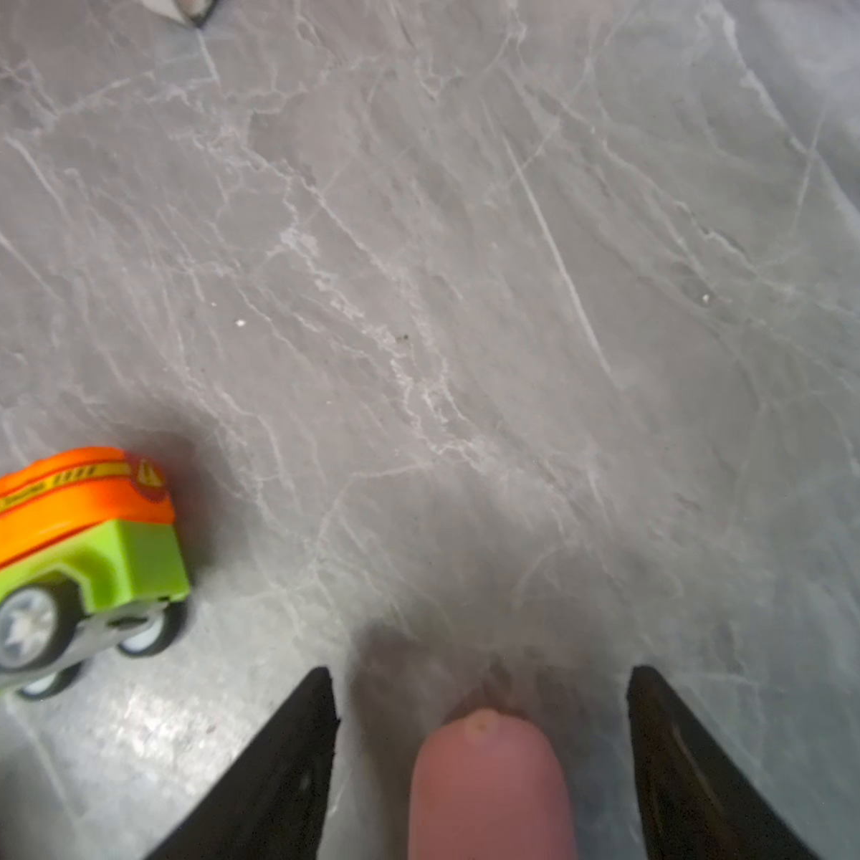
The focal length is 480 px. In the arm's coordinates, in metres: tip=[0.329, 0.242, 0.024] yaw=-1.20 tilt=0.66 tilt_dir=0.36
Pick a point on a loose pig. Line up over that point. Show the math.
Loose pig: pixel (486, 782)
Going straight down, the gripper lands at: (485, 677)
Offset right in the image: about 0.000 m
Offset up in the image: about -0.009 m
Image right, in the arm's axes = (cos(yaw), sin(yaw)) = (cos(-1.20), sin(-1.20)) = (0.362, -0.932)
Image up, in the arm's axes = (-sin(yaw), cos(yaw)) = (0.932, 0.362)
Move = offset right * image right + offset up * image up = 0.000 * (0.362, -0.932) + (-0.009) * (0.932, 0.362) = (-0.008, -0.003) m
Target = tip + move = (0.329, 0.242) + (-0.008, -0.003) = (0.321, 0.239) m
Distance to move = sqrt((-0.008)^2 + (-0.003)^2) = 0.009 m
Already lined up (within 0.02 m)? 0.009 < 0.02, so yes
